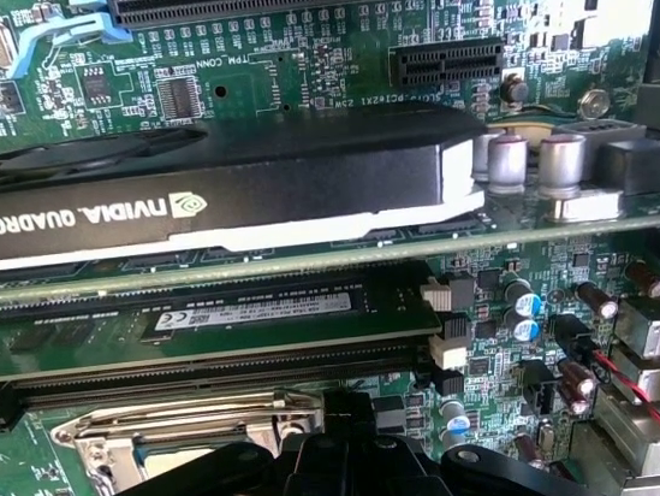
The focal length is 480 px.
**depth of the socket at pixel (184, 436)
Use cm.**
16.0

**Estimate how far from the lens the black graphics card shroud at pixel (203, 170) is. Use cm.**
6.0

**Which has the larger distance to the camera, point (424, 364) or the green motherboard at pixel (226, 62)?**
point (424, 364)

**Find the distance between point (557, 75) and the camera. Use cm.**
12.8

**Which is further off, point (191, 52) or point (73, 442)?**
point (73, 442)

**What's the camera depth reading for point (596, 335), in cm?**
16.1

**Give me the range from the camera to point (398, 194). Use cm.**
6.3

